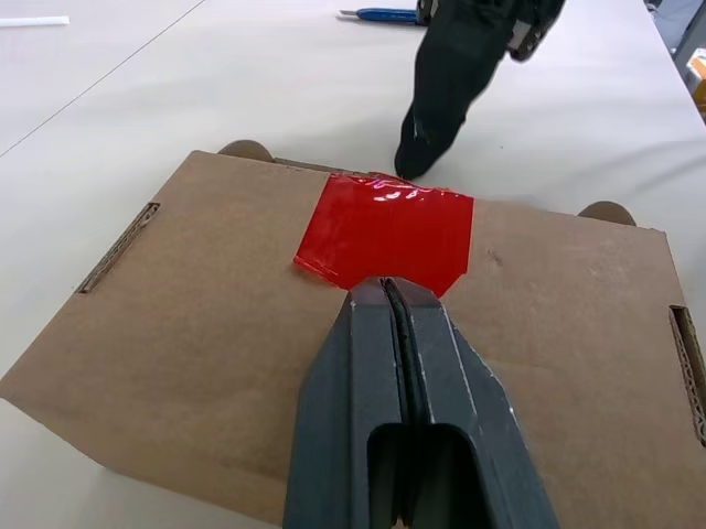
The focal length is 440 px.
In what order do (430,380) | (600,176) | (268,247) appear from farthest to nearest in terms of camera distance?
(600,176)
(268,247)
(430,380)

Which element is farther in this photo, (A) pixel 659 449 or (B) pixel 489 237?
(B) pixel 489 237

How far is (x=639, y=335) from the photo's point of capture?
10.5 centimetres

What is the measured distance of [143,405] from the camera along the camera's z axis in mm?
91

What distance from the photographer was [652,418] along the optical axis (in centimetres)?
9.2

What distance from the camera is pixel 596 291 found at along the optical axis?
4.38 inches

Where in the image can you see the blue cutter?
(381,14)

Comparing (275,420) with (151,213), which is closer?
(275,420)

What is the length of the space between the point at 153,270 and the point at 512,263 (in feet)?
0.313

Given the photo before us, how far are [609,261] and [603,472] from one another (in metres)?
0.056

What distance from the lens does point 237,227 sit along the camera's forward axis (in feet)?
0.413

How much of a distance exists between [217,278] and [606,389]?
0.098m

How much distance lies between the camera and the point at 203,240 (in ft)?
0.405

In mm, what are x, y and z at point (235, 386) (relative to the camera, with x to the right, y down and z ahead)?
(-25, 26, 94)

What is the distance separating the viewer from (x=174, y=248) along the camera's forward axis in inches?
4.75

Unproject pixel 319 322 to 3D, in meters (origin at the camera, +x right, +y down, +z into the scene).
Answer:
(-0.008, 0.013, 0.102)

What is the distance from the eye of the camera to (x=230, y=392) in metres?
0.093

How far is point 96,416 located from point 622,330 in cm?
12.2
